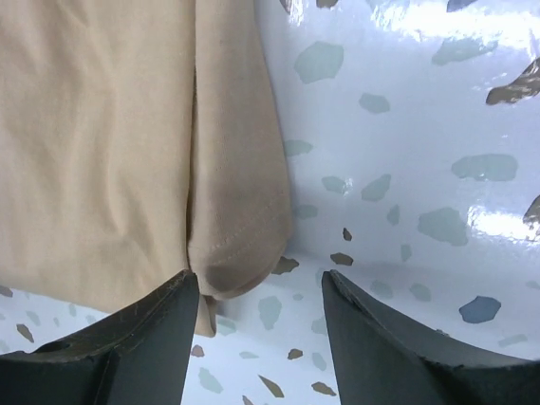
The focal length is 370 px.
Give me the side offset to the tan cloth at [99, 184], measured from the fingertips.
Approximately 74 mm to the left.
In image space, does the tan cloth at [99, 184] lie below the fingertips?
No.
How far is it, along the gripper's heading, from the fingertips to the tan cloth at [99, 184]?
That'd be 45 mm.
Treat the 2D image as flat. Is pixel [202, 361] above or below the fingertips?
Pixel [202, 361] appears below the fingertips in the 2D image.
